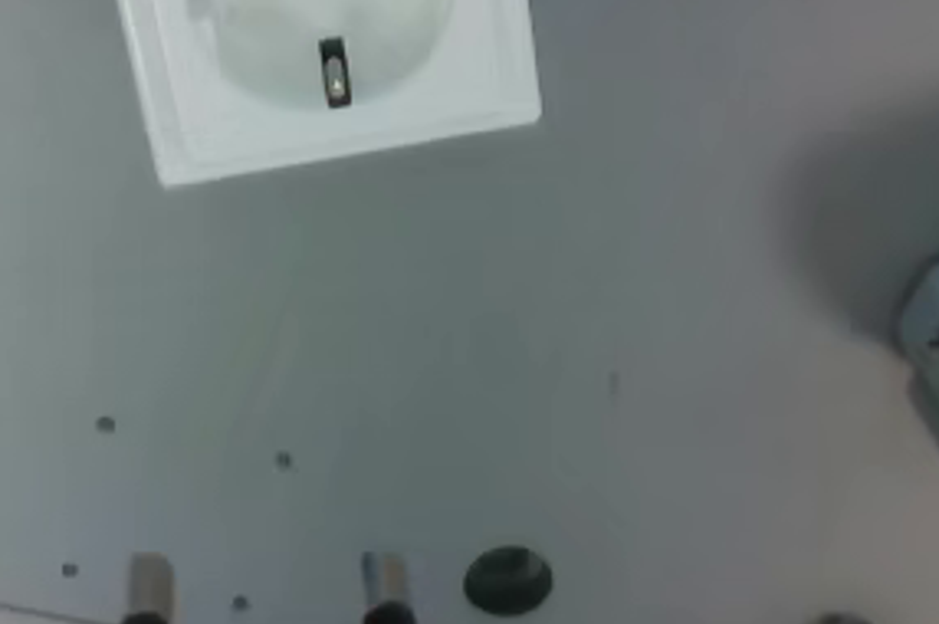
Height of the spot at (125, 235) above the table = 0.0 in
